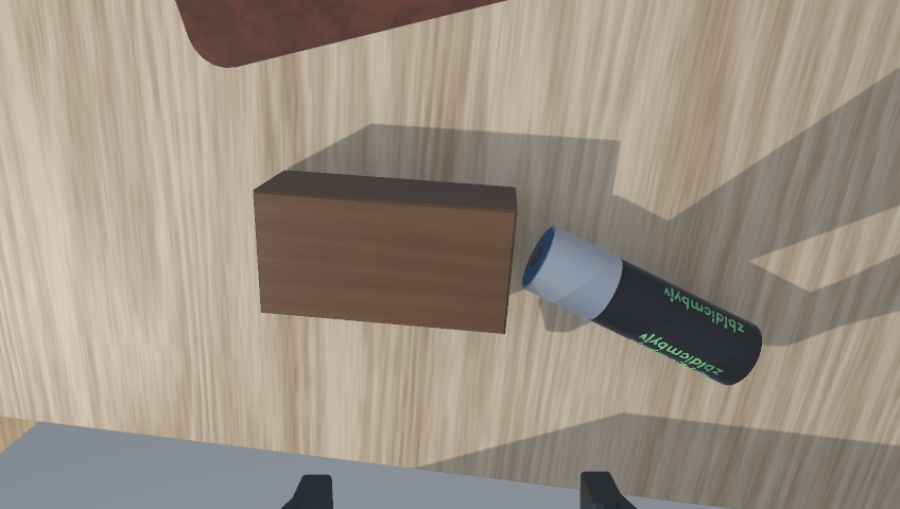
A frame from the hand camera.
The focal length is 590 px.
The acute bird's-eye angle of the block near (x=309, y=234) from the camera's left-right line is 3 deg.
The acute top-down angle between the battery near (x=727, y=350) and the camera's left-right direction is 26 deg.
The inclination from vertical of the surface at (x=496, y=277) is 90 deg.
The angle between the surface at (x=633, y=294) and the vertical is 60 deg.
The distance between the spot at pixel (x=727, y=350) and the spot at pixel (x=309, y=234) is 4.9 in.
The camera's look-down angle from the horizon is 69 deg.
